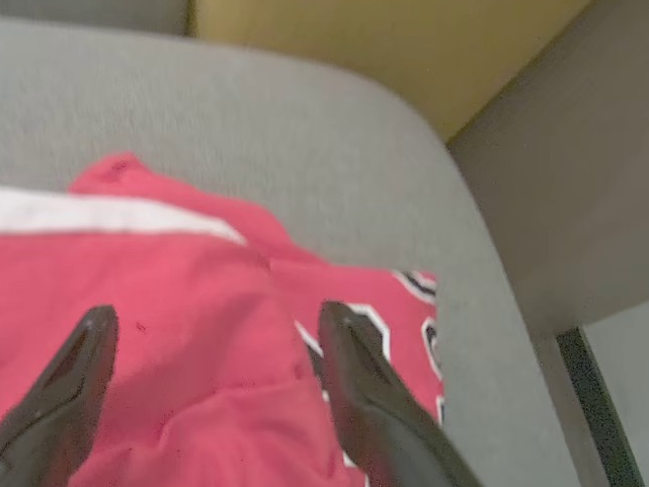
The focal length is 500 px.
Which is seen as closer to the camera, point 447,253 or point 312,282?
point 312,282

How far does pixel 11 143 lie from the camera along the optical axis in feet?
0.66

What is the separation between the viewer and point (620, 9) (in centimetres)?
47.2

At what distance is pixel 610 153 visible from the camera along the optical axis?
1.606 feet

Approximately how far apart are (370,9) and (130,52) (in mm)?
203

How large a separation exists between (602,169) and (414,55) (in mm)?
196

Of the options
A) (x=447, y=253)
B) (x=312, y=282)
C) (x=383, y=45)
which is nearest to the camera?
(x=312, y=282)

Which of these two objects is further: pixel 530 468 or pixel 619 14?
pixel 619 14

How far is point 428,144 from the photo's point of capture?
0.36m

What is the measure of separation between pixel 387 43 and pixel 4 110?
0.31m

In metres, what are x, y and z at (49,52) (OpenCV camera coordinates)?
(-0.143, -0.102, 0.245)

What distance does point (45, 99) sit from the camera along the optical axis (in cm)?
22.3

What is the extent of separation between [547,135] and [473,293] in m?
0.30

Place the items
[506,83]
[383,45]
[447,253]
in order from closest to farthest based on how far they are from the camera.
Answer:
[447,253], [383,45], [506,83]

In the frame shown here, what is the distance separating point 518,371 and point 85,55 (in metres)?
0.28

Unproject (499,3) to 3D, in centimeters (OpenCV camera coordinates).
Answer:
(13.1, -18.4, 43.2)

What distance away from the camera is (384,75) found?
457 millimetres

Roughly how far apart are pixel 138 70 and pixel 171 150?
6.1cm

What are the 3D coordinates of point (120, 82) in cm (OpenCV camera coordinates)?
(-10.7, -8.6, 25.4)

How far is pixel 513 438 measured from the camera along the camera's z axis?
25.1cm

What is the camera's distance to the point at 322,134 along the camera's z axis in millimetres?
305

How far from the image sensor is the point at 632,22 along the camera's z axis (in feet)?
1.53

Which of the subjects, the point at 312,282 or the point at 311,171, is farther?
the point at 311,171
